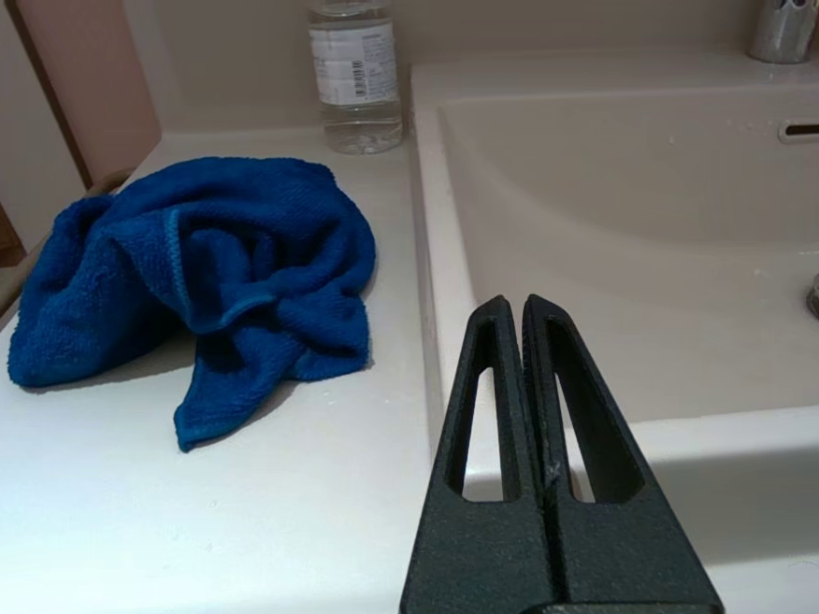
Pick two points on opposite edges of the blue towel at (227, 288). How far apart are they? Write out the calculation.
Real size: about 17.4 cm
Edge pixels: (9, 373), (371, 234)
Size in the image = sqrt((371 - 9)^2 + (373 - 234)^2) = 388 px
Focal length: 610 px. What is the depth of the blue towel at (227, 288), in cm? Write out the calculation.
Distance = focal length * real size / size in the image = 610 * 17.4 / 388 = 27.4 cm
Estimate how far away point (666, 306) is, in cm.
42.2
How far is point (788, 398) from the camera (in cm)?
35.3
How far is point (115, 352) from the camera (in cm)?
25.4
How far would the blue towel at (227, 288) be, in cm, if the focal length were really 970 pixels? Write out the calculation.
Distance = focal length * real size / size in the image = 970 * 17.4 / 388 = 43.5 cm
